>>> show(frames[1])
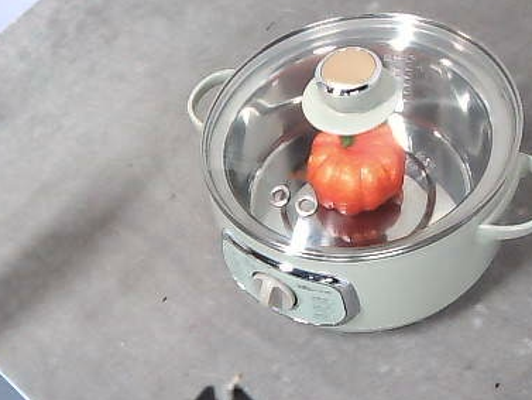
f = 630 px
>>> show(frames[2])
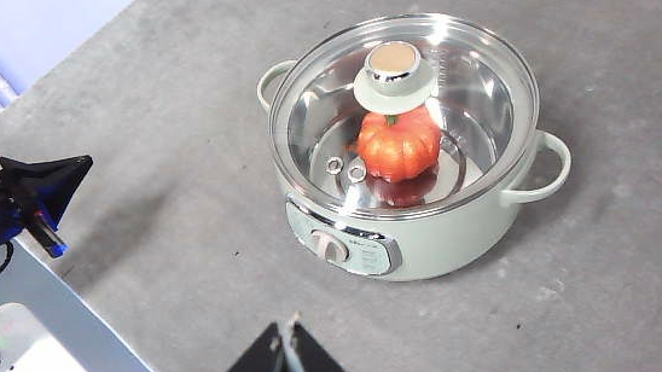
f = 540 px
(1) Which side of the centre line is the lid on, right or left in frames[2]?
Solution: right
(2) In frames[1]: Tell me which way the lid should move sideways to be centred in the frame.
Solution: left
